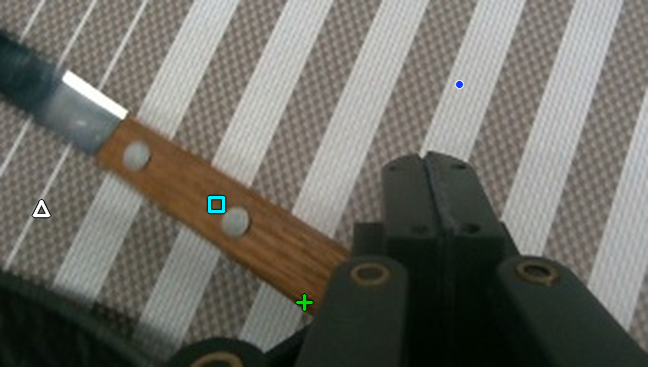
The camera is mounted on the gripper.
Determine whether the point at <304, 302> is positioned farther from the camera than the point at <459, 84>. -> no
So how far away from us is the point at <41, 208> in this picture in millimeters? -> About 123 mm from the camera.
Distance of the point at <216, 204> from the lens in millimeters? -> 106 mm from the camera.
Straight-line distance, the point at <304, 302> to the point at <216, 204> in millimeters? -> The distance is about 31 mm.
